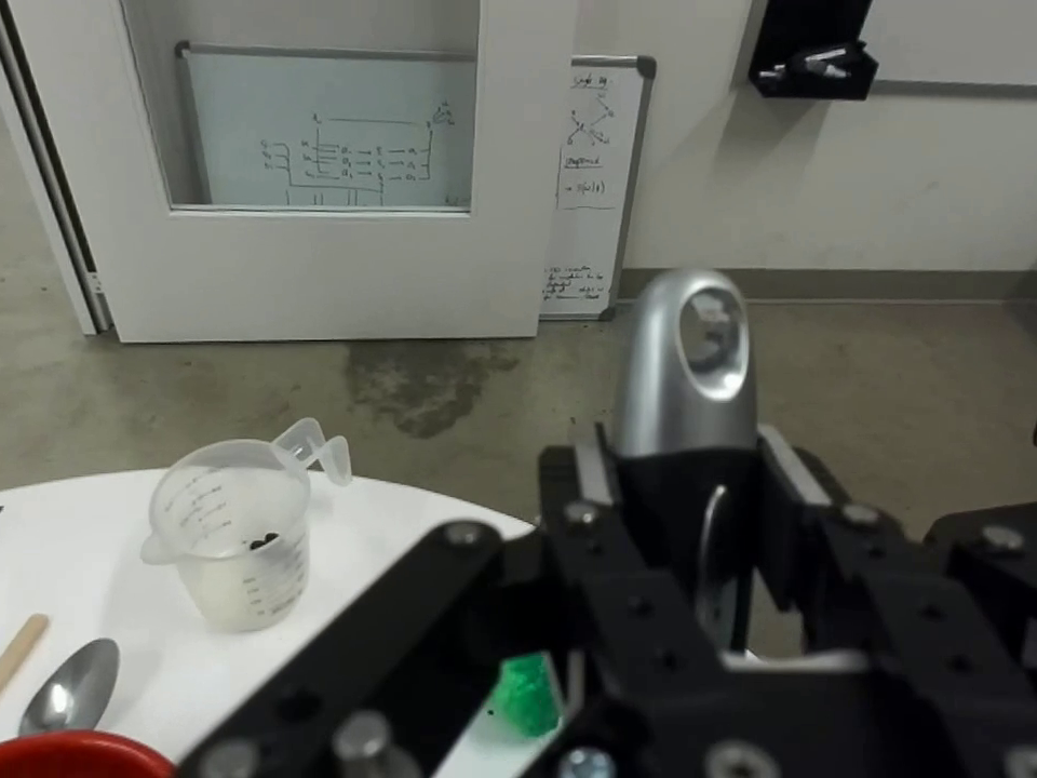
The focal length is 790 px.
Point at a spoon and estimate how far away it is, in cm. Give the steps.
Position in the image: (70, 700)
Opposite edges: (52, 676), (101, 714)
Size in the image = √((101 − 52)² + (714 − 676)²) = 62 px
Physical size ≈ 3.4 cm
Depth = focal length × physical size ÷ size in the image = 790 × 3.4 ÷ 62 = 43.3 cm
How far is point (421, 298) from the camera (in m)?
1.801
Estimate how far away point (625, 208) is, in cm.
183.3
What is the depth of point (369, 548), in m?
0.530
